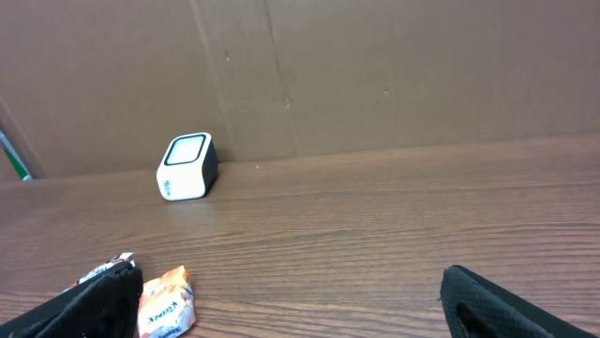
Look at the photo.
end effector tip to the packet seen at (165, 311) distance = 10.3 inches
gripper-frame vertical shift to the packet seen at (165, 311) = down by 7.1 inches
